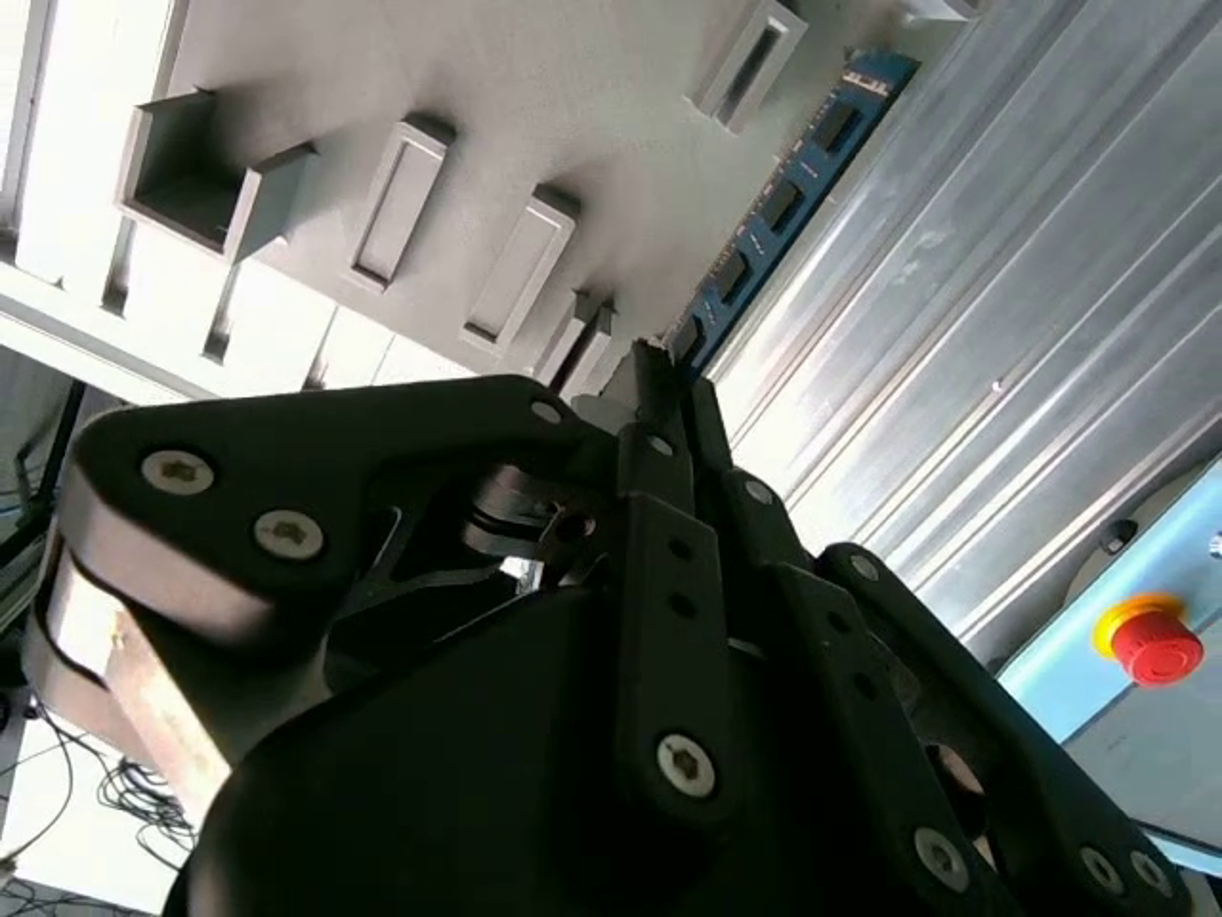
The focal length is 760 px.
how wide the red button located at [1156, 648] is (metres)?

0.027 metres

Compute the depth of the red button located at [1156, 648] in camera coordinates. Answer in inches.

11.5 inches

